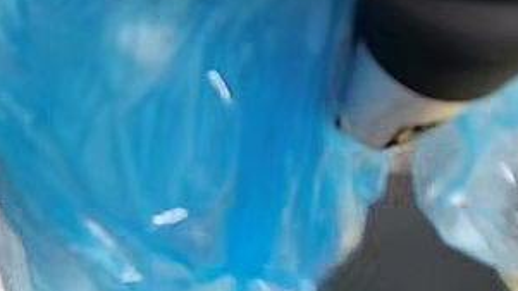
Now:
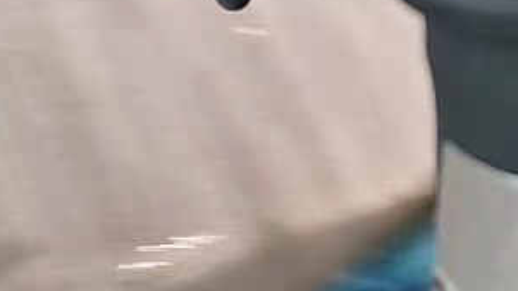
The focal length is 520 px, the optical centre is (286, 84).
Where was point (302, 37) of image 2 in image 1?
out of view
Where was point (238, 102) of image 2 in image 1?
hidden
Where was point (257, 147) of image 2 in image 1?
hidden
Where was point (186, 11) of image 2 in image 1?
out of view
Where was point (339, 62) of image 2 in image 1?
out of view
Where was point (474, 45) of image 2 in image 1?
on the gripper
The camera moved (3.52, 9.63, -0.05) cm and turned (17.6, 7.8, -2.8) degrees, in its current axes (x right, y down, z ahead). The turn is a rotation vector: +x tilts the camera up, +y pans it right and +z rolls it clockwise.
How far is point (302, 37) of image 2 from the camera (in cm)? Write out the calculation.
Match in image 1: out of view, so can't triangulate
Estimated depth ≈ 79.6 cm
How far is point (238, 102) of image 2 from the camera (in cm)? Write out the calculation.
Match in image 1: hidden, so can't triangulate
Estimated depth ≈ 69.0 cm
